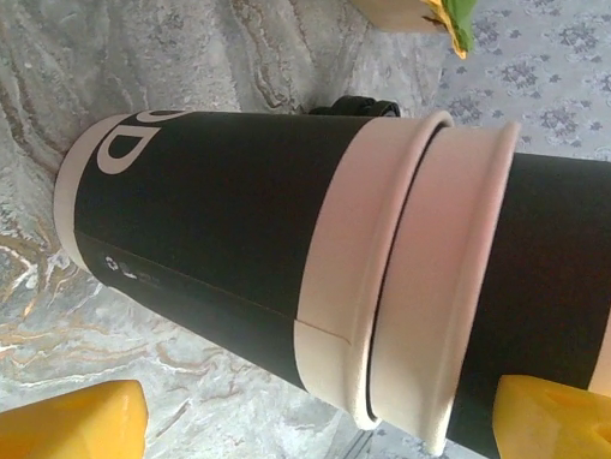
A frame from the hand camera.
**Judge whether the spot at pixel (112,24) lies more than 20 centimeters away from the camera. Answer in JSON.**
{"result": false}

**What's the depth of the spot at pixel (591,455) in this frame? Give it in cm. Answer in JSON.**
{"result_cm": 6.2}

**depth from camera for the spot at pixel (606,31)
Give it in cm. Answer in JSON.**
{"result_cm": 62.6}

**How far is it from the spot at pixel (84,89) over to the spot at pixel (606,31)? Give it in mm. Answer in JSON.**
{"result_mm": 712}

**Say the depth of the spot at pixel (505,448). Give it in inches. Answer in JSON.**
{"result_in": 3.5}

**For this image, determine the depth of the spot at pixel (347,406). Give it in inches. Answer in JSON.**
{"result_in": 4.3}

